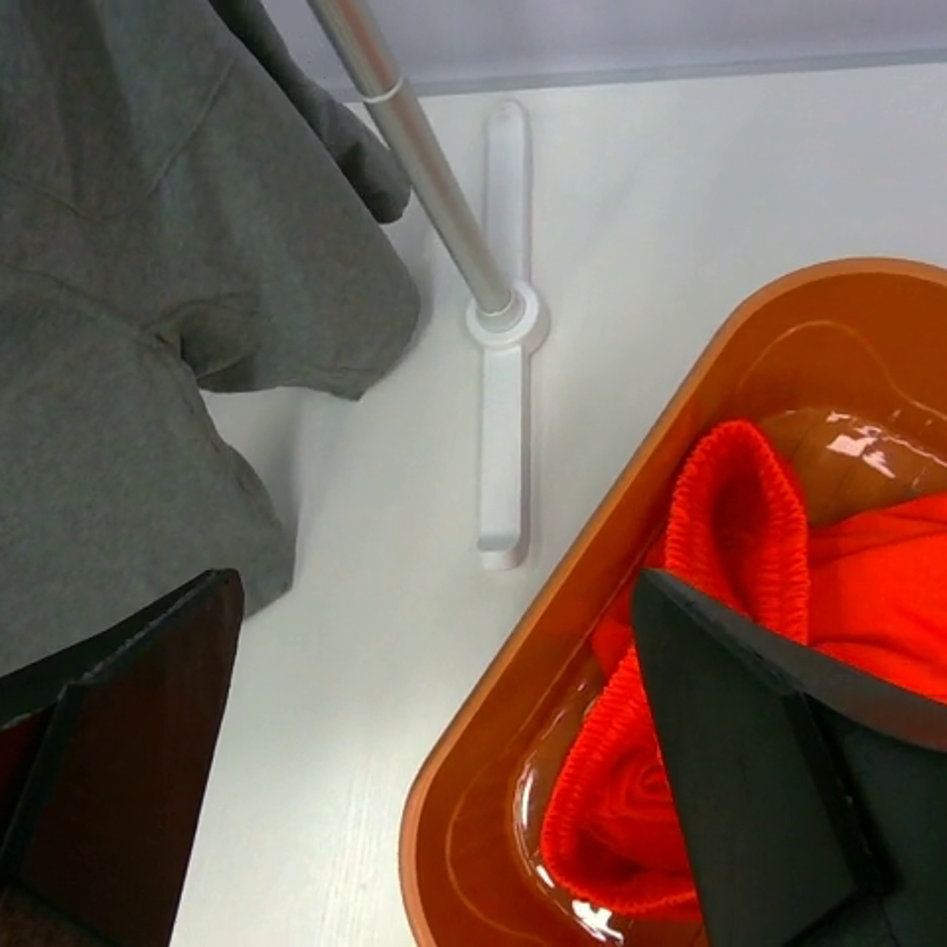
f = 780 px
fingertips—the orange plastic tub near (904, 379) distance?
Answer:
374mm
